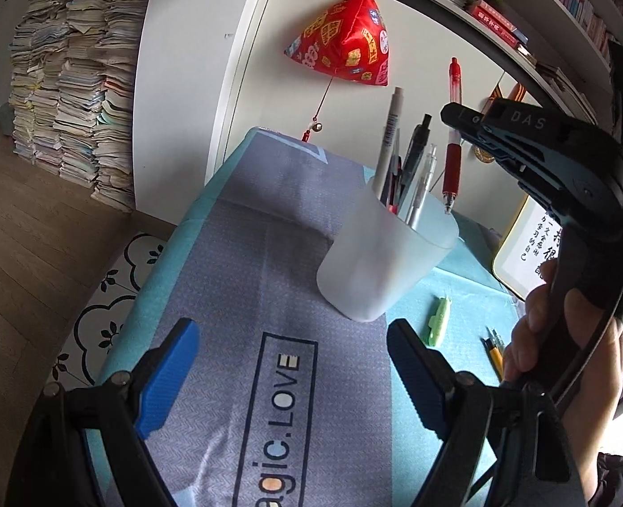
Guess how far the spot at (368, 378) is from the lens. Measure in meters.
0.182 meters.
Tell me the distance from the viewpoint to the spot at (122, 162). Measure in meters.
0.688 meters.
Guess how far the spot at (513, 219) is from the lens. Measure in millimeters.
330 millimeters.
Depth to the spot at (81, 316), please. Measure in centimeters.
52.7 centimeters.
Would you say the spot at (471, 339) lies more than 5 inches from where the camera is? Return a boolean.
True
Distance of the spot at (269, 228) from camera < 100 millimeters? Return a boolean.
False
